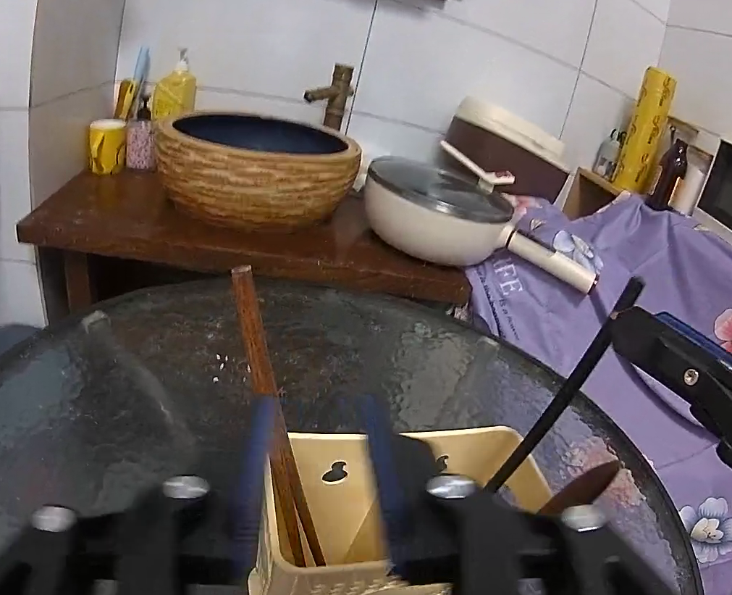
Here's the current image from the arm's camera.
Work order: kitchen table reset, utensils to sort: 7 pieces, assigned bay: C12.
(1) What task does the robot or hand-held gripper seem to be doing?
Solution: It seems to be putting utensils such as chopsticks into a holder on the table, or taking them out.
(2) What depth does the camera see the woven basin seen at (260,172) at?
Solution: ~0.632 m.
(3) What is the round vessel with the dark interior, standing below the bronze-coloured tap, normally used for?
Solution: It is a basin, normally used for washing hands or other things.
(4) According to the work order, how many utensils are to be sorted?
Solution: The work order lists 7 pieces to sort.
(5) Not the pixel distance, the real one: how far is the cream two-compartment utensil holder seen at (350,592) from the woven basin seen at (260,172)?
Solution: ~0.584 m.
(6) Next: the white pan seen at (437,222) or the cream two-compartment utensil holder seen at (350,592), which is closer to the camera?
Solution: The cream two-compartment utensil holder.
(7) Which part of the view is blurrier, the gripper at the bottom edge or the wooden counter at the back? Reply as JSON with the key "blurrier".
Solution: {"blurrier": "gripper"}
